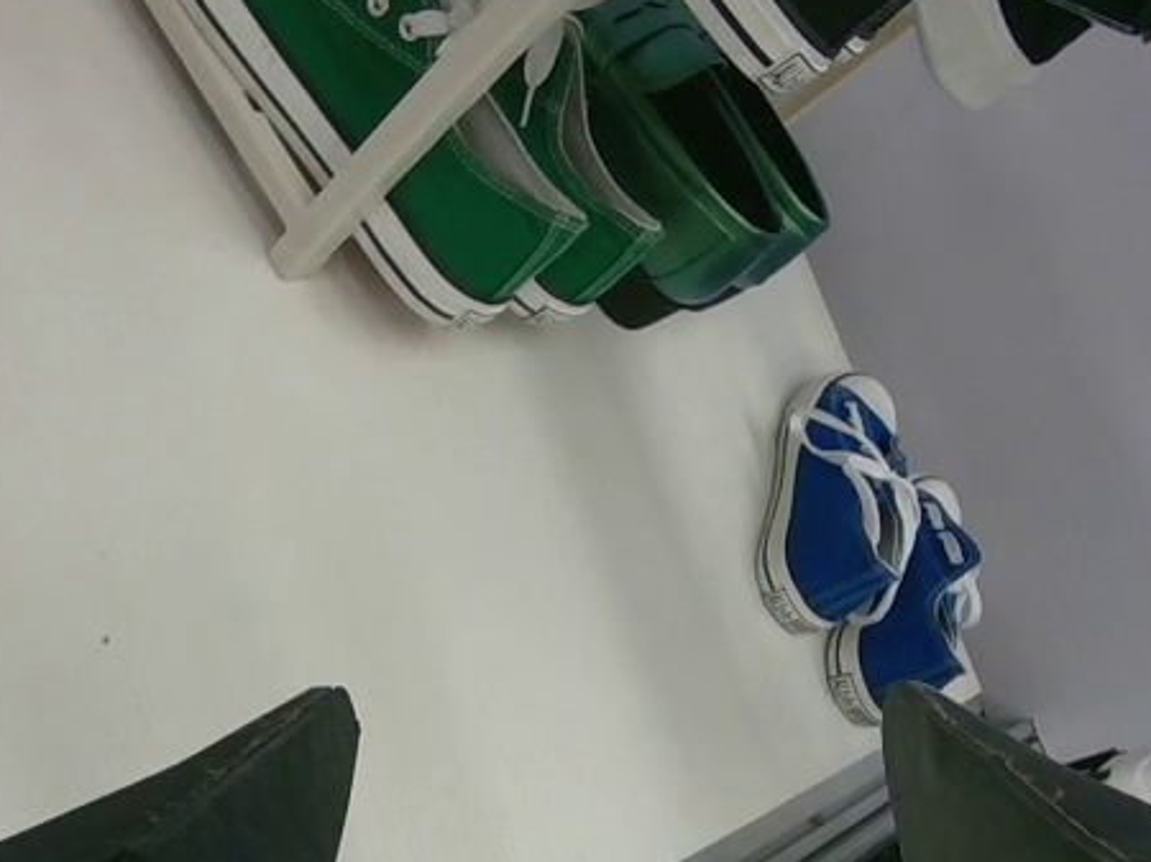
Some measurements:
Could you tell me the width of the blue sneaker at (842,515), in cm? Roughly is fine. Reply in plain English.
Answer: The width across the blue sneaker at (842,515) works out to 9 centimeters.
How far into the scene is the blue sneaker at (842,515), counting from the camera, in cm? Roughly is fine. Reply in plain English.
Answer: Along the camera's viewing axis, the blue sneaker at (842,515) is 60 centimeters out.
